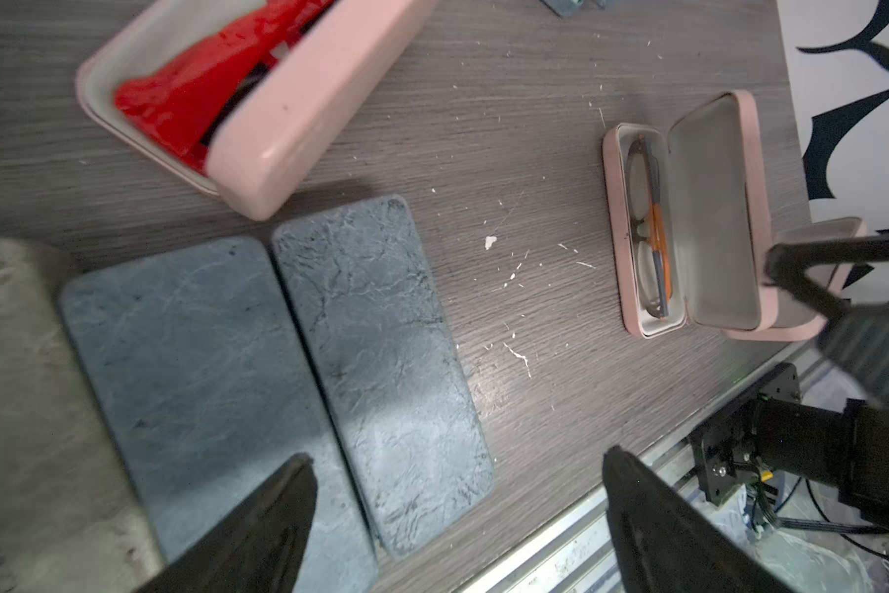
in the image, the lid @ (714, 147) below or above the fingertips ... Above.
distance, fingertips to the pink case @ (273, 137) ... 108 millimeters.
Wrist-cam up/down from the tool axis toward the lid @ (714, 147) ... Up.
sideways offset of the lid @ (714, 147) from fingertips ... Right: 197 millimeters.
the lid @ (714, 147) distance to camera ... 250 millimeters.
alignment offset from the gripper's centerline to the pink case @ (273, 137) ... Left: 54 millimeters / up: 81 millimeters.
